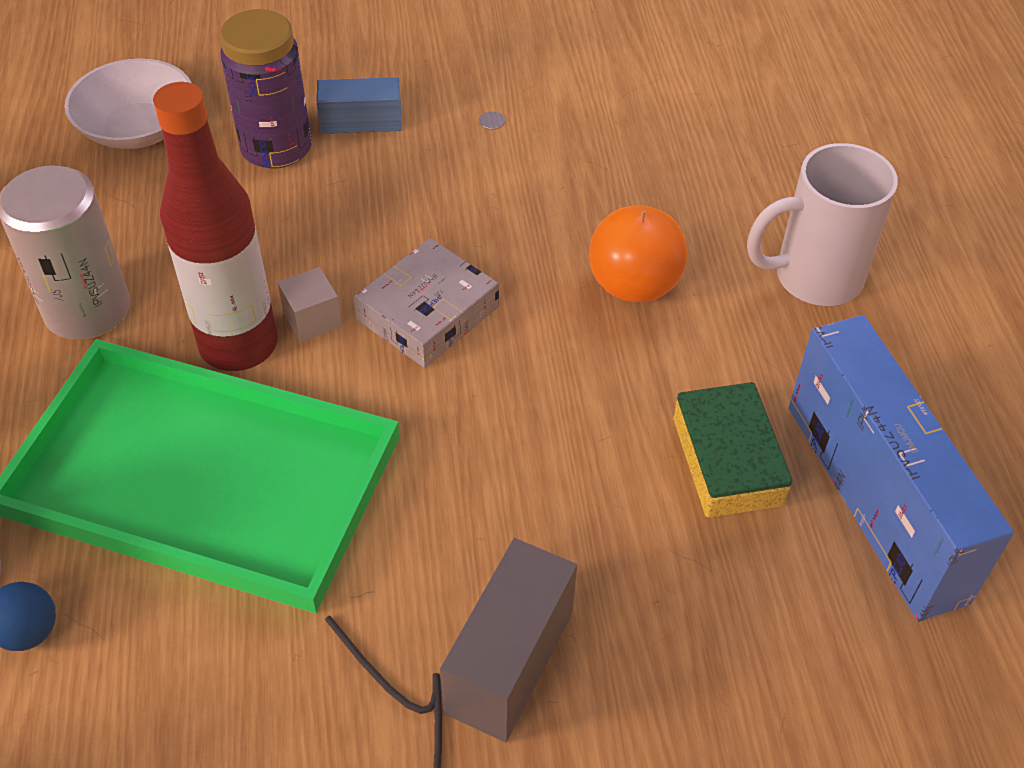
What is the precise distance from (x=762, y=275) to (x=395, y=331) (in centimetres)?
29.7

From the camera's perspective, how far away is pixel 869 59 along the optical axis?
118.0 cm

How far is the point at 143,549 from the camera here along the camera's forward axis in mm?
828

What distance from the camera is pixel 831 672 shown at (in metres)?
0.796

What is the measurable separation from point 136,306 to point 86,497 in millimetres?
178

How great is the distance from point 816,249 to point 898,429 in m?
0.195

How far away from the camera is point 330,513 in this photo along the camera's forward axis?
0.862 meters

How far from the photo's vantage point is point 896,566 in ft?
2.711

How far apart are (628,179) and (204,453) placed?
0.427 metres

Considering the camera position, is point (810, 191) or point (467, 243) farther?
point (467, 243)

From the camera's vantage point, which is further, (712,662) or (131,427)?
(131,427)

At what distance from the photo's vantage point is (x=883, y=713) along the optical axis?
2.558 feet

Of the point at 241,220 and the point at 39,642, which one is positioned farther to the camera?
the point at 241,220

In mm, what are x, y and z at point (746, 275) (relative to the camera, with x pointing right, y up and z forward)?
(186, 86, 1008)

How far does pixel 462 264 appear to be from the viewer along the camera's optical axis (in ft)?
3.194

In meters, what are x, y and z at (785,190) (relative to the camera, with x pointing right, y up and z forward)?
(0.231, 0.163, 1.069)

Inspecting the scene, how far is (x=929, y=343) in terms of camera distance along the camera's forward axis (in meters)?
0.966

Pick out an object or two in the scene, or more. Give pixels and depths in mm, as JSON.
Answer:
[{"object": "ball", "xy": [25, 616], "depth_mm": 773}, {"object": "can", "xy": [65, 251], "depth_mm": 885}]
